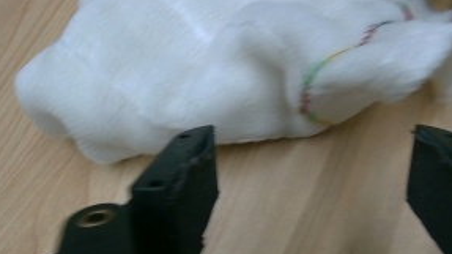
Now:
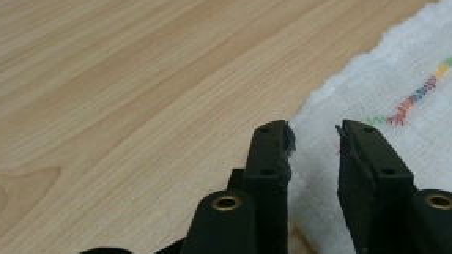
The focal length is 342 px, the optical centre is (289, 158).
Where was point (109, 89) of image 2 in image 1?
out of view
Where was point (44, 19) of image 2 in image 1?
out of view
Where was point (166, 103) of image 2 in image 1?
out of view
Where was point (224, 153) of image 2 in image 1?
out of view
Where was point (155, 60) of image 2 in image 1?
out of view
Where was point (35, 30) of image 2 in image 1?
out of view
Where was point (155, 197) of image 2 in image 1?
out of view
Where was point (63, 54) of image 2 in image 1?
out of view
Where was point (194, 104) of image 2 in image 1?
out of view
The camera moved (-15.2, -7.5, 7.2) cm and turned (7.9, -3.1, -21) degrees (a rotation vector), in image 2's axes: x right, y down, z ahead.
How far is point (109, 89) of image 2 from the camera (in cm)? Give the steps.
In image 1: out of view, so can't triangulate
Depth by eye ≈ 15.5 cm
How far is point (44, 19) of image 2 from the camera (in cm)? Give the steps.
In image 1: out of view, so can't triangulate
Depth by eye ≈ 18.0 cm
